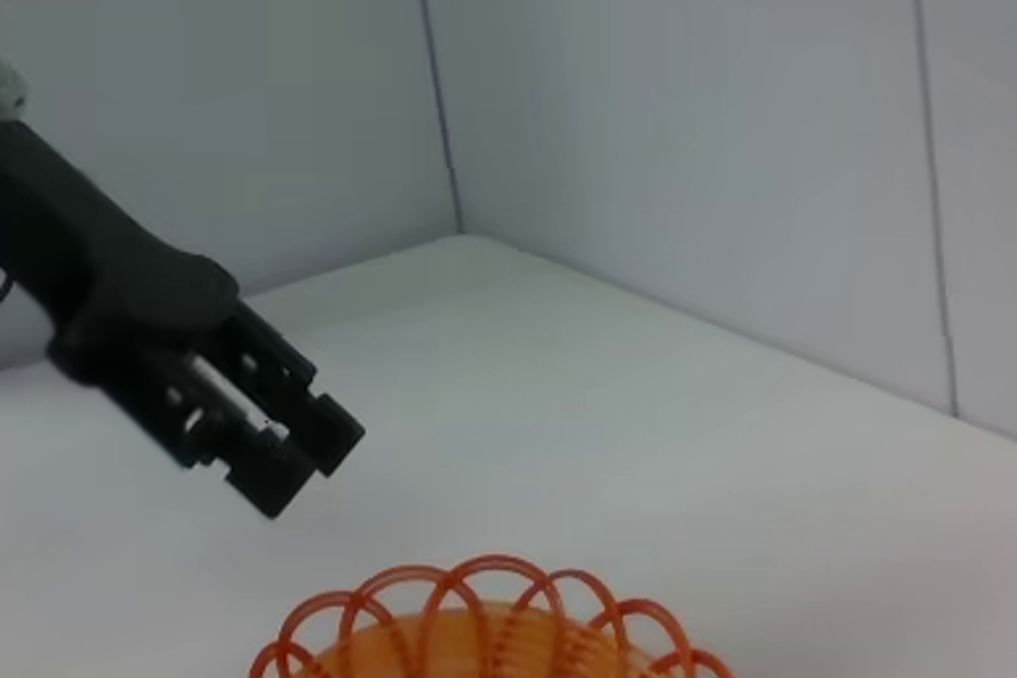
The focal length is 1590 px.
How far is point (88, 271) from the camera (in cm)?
44.6
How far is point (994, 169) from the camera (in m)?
0.592
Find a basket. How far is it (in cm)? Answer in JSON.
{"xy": [453, 666], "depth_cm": 48.9}
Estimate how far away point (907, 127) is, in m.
0.626
